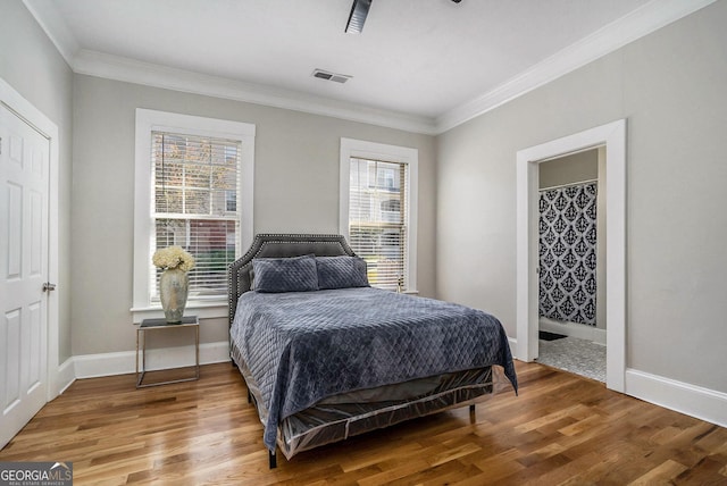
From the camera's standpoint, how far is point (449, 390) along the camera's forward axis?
2.36m

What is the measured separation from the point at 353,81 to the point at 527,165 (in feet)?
6.79

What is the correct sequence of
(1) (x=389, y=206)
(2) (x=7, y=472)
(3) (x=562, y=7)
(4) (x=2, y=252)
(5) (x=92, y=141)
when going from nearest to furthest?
(2) (x=7, y=472), (4) (x=2, y=252), (3) (x=562, y=7), (5) (x=92, y=141), (1) (x=389, y=206)

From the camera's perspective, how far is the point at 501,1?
2.61 m

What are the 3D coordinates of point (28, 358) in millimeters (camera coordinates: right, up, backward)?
(-2333, -804, -2492)

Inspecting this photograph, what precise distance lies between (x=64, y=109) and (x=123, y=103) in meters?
0.50

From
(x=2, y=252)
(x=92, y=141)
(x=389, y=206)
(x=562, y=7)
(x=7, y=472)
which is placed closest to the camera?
(x=7, y=472)

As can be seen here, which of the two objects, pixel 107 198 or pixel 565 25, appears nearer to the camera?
pixel 565 25

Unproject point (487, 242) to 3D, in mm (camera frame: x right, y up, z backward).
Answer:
(1486, 7, -4270)

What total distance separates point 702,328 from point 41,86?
5.08 meters

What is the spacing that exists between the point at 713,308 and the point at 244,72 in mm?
4422

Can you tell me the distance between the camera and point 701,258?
2.50 metres

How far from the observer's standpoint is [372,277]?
4.77m

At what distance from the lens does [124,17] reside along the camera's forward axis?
281 centimetres

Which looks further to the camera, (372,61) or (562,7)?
(372,61)

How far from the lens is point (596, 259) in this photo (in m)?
4.63

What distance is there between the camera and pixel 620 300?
2.94 metres

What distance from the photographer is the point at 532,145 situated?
374 centimetres

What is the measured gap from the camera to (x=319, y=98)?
4.28 metres

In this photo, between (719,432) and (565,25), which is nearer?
(719,432)

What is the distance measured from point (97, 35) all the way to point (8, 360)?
8.65 feet

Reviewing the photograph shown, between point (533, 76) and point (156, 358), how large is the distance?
15.5 feet

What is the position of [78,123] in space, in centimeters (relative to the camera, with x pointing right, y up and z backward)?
(-264, 111, -331)
